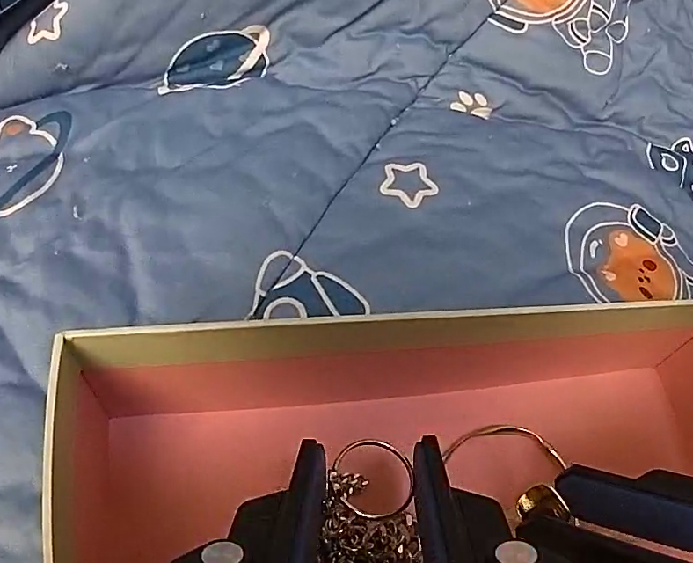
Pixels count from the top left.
Which object has the greater depth, the point at (503, 264) or the point at (30, 358)? Answer in a sentence. It would be the point at (503, 264).
I'm trying to tell which is farther from the camera, the point at (125, 495) or the point at (612, 153). Answer in a sentence. It would be the point at (612, 153).
The point at (324, 418) vs the point at (528, 266): is the first one farther from the camera? No
Tell me how far into the scene the point at (301, 375) sits, measured from the camera. Tell me briefly. Roughly 136 mm.
Judging from the image, how far is the point at (503, 264) from the point at (125, 495)? Tell me briefly. Just about 151 mm.
